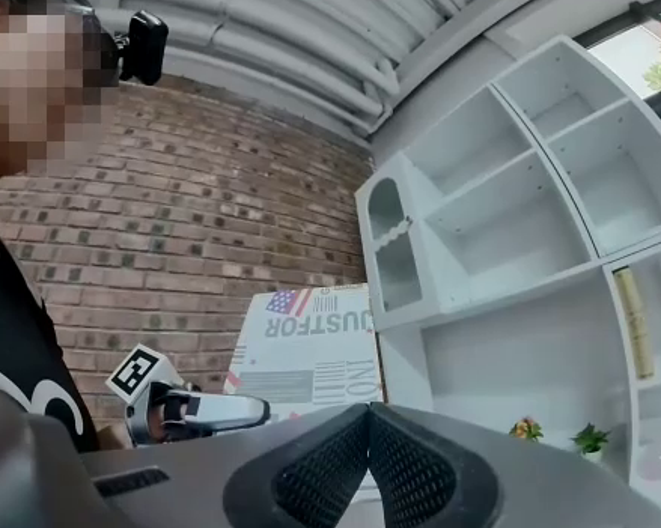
How much distance separates the camera from the spot at <524, 435>? Give it in cm. Tell me briefly. It's roughly 38.2 centimetres from the lens.
Which is nearest the camera out of the spot at <417, 462> and the spot at <536, 397>? Tell me briefly. the spot at <417, 462>
From the camera, how far is the spot at <568, 273>? Give it in cm. Tell me briefly. Maybe 32.0 centimetres.
Are the camera and the spot at <210, 245> separated by more than 40 centimetres? Write 1 for yes and 0 for no. 1
